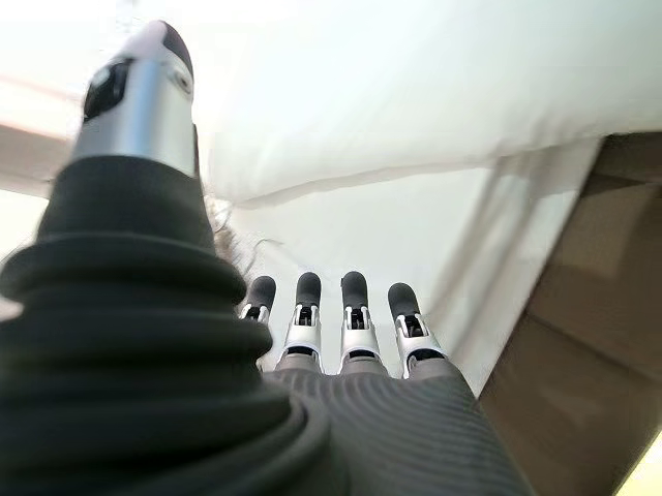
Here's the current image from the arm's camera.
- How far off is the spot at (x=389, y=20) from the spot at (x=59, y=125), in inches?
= 115.1
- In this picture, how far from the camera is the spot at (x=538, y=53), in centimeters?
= 33.8
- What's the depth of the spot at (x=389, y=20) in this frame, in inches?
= 19.7
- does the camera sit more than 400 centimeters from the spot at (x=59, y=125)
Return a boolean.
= False
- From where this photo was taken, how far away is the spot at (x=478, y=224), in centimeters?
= 42.9
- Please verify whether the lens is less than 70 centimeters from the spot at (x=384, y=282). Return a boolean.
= True
